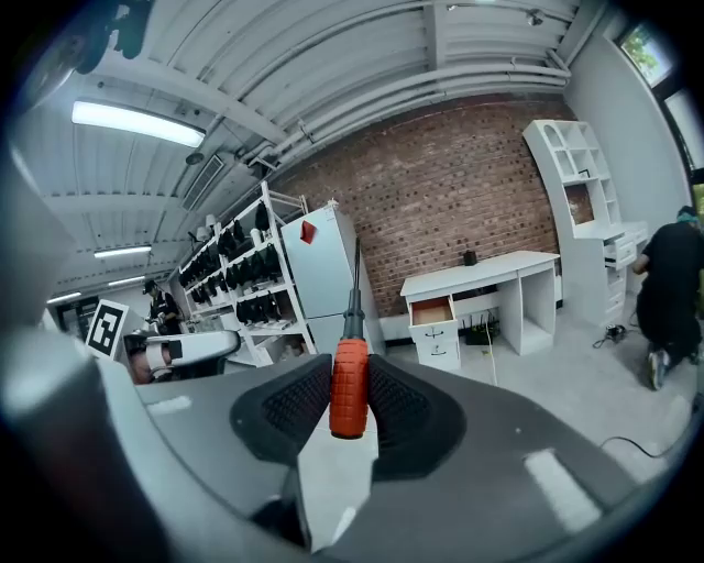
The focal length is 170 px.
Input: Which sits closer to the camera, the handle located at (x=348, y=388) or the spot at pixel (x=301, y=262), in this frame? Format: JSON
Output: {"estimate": "handle located at (x=348, y=388)"}
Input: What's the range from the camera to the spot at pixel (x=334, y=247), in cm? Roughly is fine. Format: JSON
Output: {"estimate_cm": 125}
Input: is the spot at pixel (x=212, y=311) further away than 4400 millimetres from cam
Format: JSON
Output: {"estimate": false}
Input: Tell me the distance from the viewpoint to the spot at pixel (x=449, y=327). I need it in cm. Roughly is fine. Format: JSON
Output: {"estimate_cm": 93}
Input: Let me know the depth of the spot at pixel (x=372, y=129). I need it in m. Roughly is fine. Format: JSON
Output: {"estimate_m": 1.55}
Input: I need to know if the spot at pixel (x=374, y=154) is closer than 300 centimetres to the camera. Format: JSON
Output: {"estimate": true}
